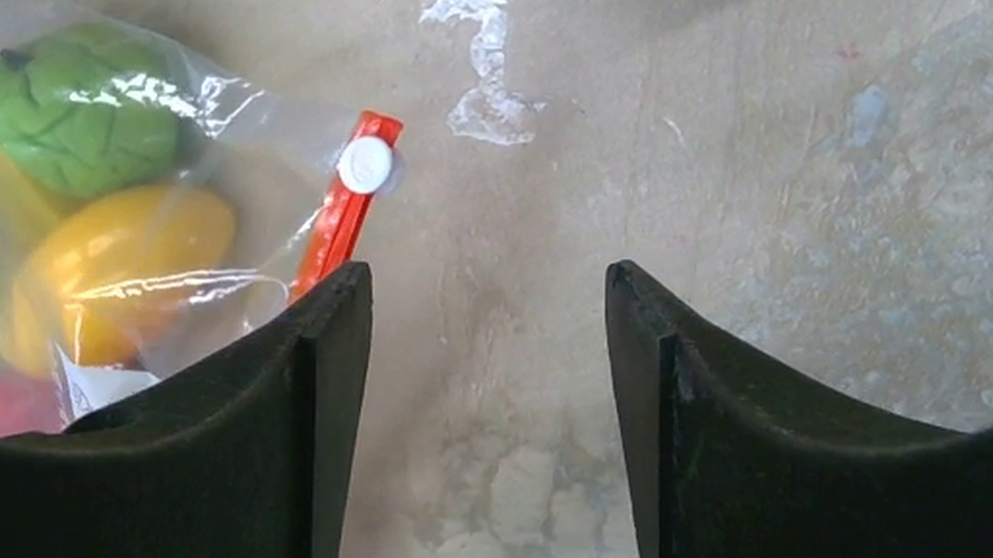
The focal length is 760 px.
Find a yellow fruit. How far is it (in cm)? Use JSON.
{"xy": [113, 278], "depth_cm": 29.3}
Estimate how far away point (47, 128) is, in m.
0.283
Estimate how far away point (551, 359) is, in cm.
25.7
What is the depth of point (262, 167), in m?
0.313
